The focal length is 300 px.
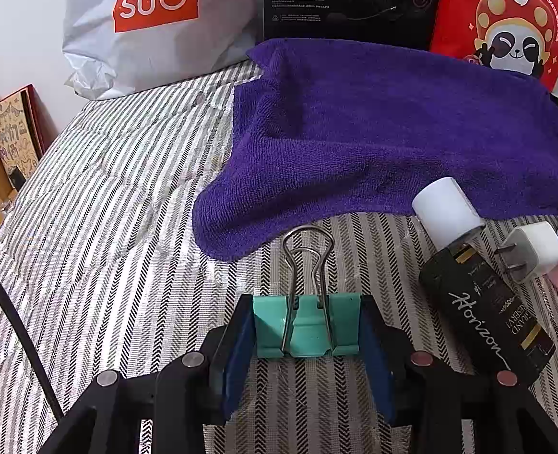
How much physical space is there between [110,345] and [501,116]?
14.78 inches

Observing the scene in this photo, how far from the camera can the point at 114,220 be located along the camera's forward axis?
6.46 inches

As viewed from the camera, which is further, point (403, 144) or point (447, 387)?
point (403, 144)

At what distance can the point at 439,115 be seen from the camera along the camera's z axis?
22.0cm

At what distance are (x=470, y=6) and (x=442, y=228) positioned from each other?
31.3 centimetres

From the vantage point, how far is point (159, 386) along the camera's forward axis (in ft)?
0.208

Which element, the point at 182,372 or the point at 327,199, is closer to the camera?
the point at 182,372

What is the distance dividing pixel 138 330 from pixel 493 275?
0.566 feet

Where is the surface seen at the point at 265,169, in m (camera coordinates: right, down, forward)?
(-0.006, -0.026, 0.133)

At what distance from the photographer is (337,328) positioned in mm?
107

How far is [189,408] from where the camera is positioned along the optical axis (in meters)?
0.057

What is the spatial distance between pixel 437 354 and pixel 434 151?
10.1 centimetres

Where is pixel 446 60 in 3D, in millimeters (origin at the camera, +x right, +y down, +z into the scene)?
(183, -189, 252)

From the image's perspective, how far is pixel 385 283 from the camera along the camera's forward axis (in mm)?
130

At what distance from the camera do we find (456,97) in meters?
0.246

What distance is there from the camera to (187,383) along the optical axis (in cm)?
6.6

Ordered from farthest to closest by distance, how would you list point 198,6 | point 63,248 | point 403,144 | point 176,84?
point 176,84
point 198,6
point 403,144
point 63,248

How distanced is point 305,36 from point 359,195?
24.9cm

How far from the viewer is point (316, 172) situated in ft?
0.441

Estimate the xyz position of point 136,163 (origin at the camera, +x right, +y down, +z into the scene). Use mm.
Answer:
(-108, -47, 199)

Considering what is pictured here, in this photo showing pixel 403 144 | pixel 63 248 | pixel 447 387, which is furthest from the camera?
pixel 403 144

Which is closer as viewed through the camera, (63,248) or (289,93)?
(63,248)

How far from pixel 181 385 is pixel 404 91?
0.292 m
